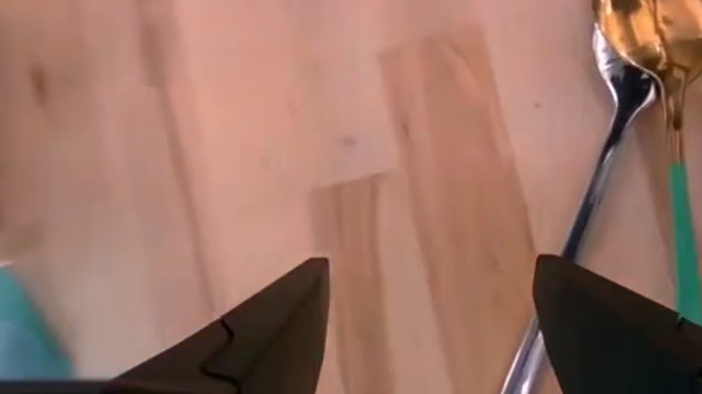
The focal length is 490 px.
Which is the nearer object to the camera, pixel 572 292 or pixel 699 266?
pixel 572 292

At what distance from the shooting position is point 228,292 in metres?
0.220

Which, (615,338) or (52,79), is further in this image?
(52,79)

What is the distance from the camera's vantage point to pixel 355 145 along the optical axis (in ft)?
0.667

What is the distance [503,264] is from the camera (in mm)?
184

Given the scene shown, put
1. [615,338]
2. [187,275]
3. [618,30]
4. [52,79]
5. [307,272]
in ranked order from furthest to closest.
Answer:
[52,79], [187,275], [618,30], [307,272], [615,338]

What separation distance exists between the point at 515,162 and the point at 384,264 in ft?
0.216

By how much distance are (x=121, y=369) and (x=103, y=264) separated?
0.050 m

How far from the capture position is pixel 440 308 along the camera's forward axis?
0.191 meters

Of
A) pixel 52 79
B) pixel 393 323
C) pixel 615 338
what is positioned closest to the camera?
pixel 615 338

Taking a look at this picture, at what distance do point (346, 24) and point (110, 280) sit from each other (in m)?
0.161

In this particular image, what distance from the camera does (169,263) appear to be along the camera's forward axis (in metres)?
0.230

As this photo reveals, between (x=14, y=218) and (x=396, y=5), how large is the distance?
0.711 feet

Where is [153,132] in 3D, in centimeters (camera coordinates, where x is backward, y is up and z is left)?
(-23.4, 3.0, 9.2)

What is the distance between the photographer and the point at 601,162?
0.569 ft

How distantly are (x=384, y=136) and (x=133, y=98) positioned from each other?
0.407 ft

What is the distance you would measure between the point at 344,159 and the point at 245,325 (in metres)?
0.135

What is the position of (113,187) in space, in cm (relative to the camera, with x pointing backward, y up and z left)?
(-24.0, 0.4, 11.2)

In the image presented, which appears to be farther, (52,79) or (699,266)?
(52,79)

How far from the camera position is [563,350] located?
89 millimetres

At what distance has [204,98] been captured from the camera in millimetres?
226

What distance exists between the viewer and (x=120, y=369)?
0.778 feet

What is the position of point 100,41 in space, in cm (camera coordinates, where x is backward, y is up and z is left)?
(-24.4, 7.5, 12.1)
